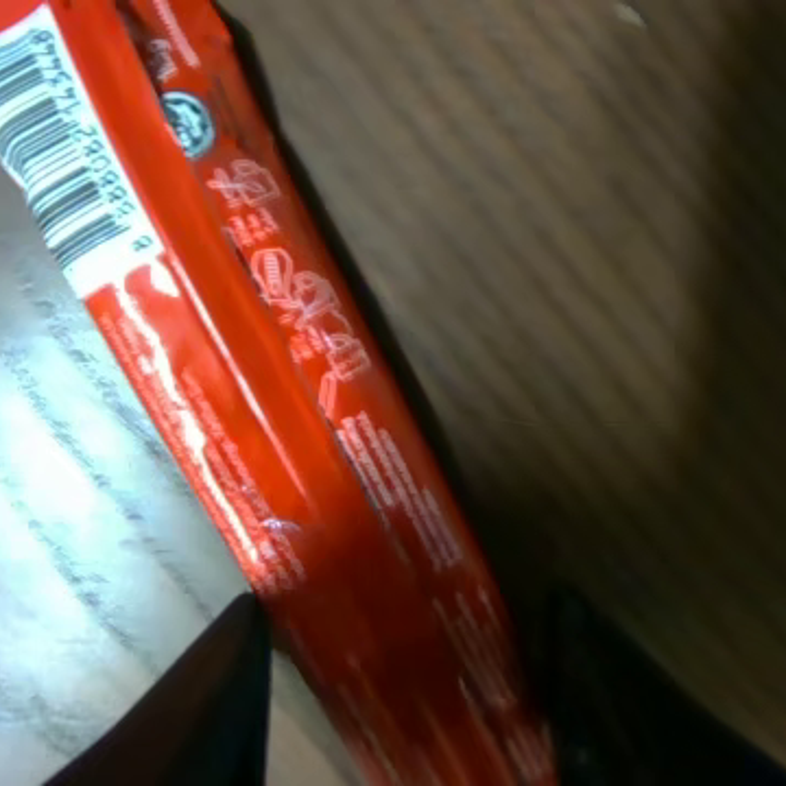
1. How far is the package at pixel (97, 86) from the end effector fingertips?
1: 78 millimeters
2: 273 millimeters
3: 511 millimeters
4: 146 millimeters
1: 78 millimeters
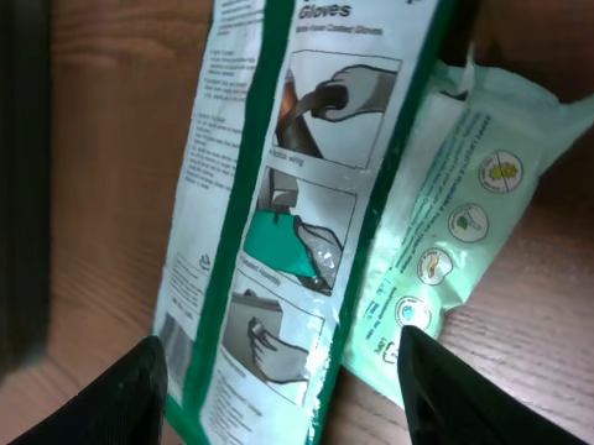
2. How far is the package at pixel (516, 129) from the end effector fingertips?
1: 441 millimeters
2: 210 millimeters
3: 100 millimeters
4: 926 millimeters
3: 100 millimeters
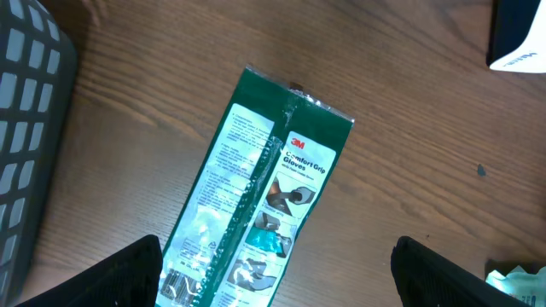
3. How far is the package at pixel (277, 144) from the end effector fingertips?
1: 143 millimeters
2: 216 millimeters
2: 216 millimeters
